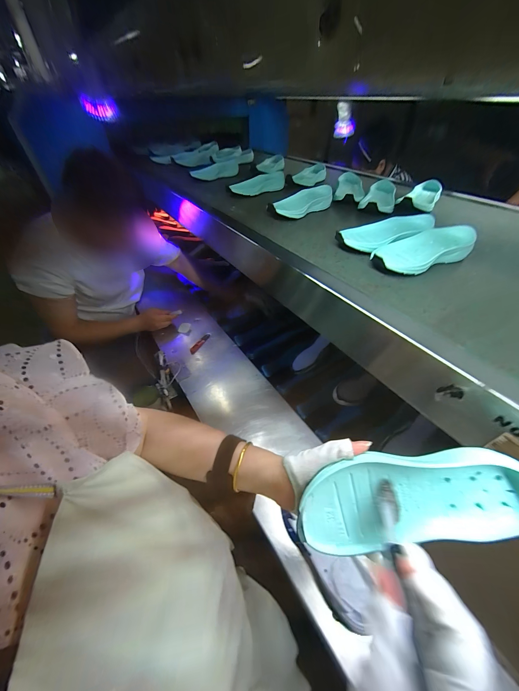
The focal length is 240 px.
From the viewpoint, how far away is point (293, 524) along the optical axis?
484 mm

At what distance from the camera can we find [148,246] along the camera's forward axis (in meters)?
1.02

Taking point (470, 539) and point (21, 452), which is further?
point (470, 539)

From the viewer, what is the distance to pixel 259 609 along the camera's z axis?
357 mm

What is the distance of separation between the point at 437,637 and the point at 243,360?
0.69m

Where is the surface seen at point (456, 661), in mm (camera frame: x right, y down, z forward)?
(123, 198, 151)

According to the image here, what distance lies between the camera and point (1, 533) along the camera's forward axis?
0.14 m

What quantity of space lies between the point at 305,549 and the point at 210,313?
2.660 feet

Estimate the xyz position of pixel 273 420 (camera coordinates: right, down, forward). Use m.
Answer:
(0.038, 0.211, 0.675)

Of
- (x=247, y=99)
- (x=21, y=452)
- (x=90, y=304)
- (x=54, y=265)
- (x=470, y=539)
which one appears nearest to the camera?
(x=21, y=452)

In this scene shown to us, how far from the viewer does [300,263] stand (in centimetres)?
45.7

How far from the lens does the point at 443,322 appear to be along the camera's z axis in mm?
344

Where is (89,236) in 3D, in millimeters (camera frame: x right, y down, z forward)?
(-776, -495, 1099)

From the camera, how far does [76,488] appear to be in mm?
174

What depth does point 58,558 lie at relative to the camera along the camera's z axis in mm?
147

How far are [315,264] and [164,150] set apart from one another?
1247mm

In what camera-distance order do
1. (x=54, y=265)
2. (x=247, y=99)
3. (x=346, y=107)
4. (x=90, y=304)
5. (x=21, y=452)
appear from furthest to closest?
(x=247, y=99), (x=346, y=107), (x=90, y=304), (x=54, y=265), (x=21, y=452)

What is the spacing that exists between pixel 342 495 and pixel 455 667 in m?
0.12

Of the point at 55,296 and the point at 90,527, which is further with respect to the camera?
the point at 55,296

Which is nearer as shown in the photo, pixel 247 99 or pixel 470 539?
pixel 470 539

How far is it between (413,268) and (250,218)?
40.9 cm

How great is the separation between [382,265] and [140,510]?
47.1 cm

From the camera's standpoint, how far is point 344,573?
1.424 ft
